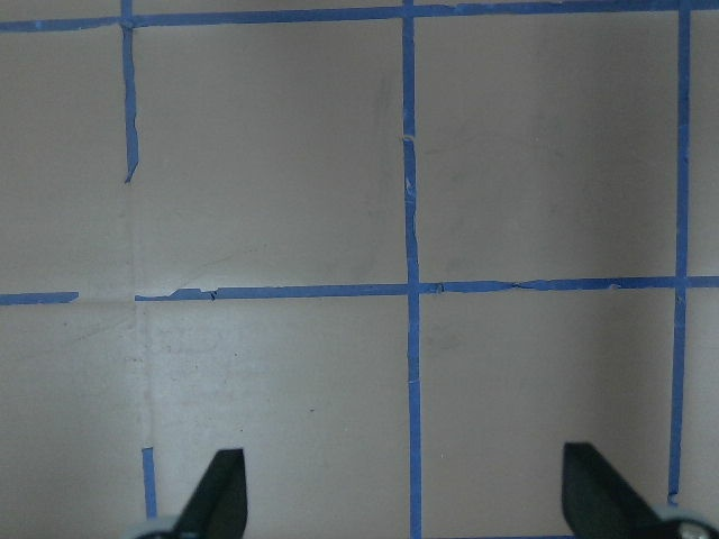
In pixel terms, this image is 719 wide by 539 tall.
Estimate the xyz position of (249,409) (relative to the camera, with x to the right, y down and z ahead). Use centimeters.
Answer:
(-10.7, 13.2, 47.7)

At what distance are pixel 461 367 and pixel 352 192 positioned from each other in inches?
7.35

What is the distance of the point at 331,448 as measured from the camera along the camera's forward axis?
47.9 cm

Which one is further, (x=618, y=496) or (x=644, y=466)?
(x=644, y=466)

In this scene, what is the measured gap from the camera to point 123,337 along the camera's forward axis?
47.2cm

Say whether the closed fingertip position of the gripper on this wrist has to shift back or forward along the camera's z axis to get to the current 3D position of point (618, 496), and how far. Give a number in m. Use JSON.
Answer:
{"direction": "back", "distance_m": 0.043}

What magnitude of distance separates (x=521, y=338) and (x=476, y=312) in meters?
0.047

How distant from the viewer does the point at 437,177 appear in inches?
18.08

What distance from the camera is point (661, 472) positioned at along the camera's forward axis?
1.573 ft

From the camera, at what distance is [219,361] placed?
0.473 metres

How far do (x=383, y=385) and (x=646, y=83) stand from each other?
35.4cm

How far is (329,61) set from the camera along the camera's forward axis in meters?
0.451

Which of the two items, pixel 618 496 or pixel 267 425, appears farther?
pixel 267 425

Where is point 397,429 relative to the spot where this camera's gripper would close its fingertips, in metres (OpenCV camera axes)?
(0.017, 0.090, 0.318)

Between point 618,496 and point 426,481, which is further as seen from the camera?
point 426,481

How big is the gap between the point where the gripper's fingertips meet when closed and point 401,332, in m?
0.311

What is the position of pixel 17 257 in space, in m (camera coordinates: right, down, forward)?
(-0.315, -0.008, 0.466)

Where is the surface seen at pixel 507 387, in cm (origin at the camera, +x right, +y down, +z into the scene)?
(12.8, 11.1, 47.4)

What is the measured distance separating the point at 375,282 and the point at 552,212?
0.168 meters

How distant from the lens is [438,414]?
0.476m

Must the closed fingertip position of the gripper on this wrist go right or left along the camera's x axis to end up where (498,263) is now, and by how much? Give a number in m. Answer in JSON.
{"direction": "right", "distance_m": 0.107}

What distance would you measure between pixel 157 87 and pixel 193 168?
0.253 feet

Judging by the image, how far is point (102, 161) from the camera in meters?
0.459

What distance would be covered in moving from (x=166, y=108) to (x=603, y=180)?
39.0 cm

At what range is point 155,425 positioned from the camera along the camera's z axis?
478 mm
